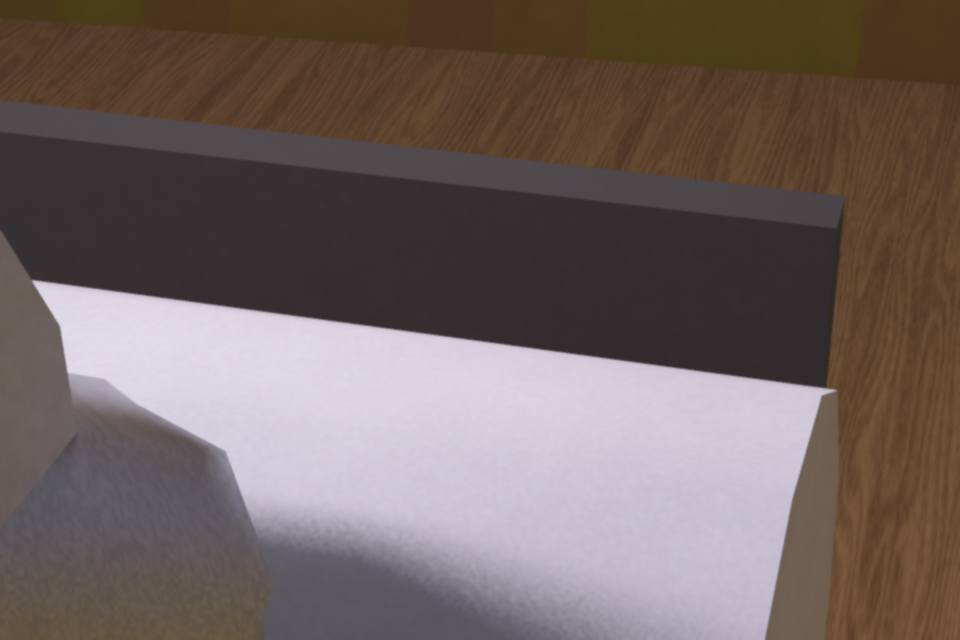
What distance separates the point at (847, 158) from the camera? Reply in plain English.
The camera is separated from the point at (847, 158) by 340 centimeters.
What distance separates the point at (425, 428) from the camera? Reply in plain English.
The camera is separated from the point at (425, 428) by 29 centimeters.
What distance separates the point at (602, 419) from the camera? Reply in plain English.
The camera is separated from the point at (602, 419) by 29 centimeters.
What distance separates the point at (156, 314) from the camera? Reply in plain English.
The camera is separated from the point at (156, 314) by 31 centimeters.
What distance separates the point at (503, 178) from the camera? Reply in plain English.
The camera is separated from the point at (503, 178) by 65 centimeters.
What distance separates the point at (484, 426) from the camera? Reply in plain English.
The camera is separated from the point at (484, 426) by 29 centimeters.
